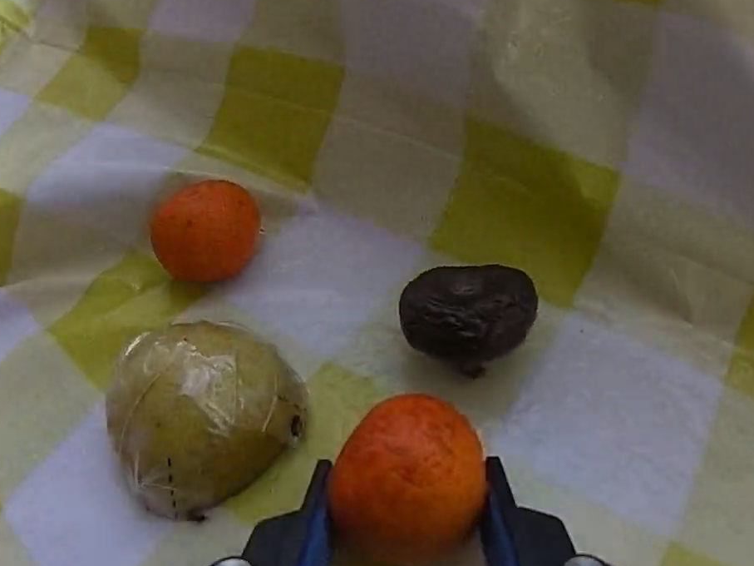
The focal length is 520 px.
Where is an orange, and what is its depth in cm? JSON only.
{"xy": [411, 472], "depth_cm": 9.8}
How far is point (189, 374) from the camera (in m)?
0.12
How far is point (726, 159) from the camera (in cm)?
12.9
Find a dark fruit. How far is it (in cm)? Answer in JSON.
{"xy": [465, 318], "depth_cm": 13.6}
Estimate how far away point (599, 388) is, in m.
0.15
